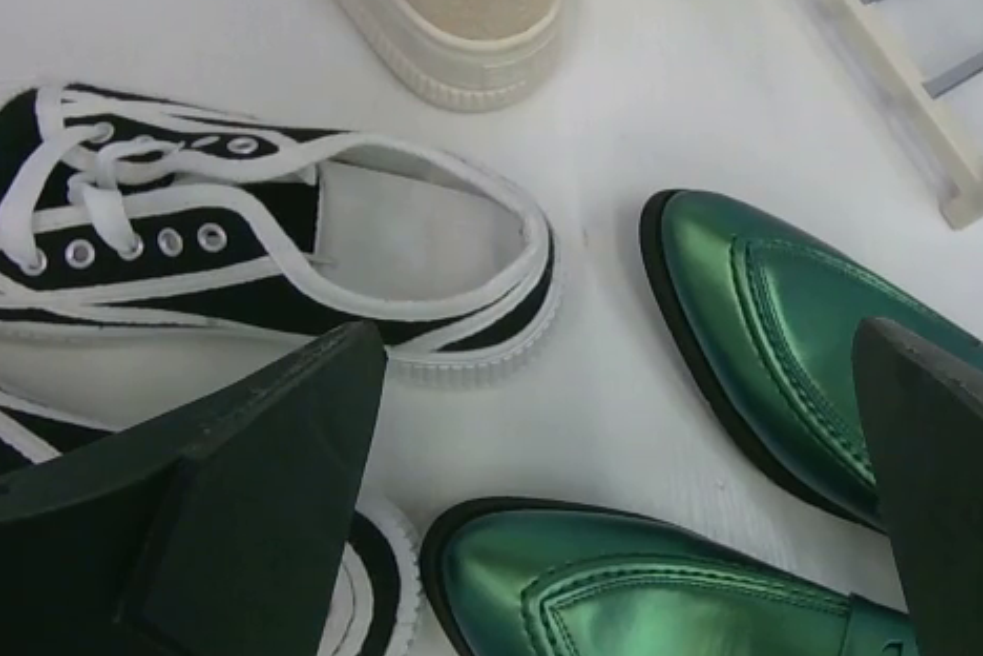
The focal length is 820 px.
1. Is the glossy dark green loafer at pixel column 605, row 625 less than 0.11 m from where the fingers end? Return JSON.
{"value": false}
